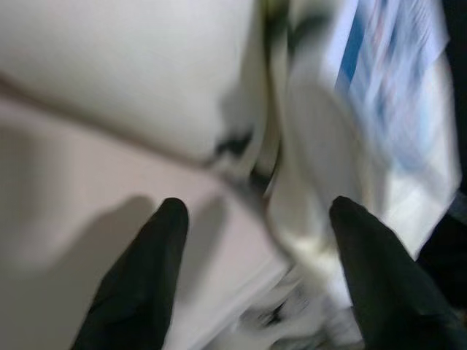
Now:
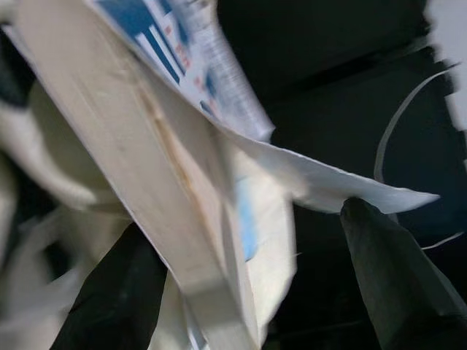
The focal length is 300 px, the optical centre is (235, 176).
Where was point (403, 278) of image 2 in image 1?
on the gripper
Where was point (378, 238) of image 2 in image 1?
on the gripper
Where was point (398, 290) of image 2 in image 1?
on the gripper
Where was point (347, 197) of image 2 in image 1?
on the gripper
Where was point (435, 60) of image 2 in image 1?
out of view
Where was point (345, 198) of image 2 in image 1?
on the gripper
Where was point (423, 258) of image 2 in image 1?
on the gripper
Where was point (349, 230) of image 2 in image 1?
on the gripper
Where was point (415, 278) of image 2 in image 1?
on the gripper
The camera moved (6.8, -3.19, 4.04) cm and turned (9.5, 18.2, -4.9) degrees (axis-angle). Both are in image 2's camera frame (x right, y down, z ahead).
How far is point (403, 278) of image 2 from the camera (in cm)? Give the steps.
In image 1: it moves with the camera, so can't triangulate
Estimated depth ≈ 6.5 cm
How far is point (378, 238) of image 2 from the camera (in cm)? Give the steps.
In image 1: it moves with the camera, so can't triangulate
Estimated depth ≈ 7.8 cm
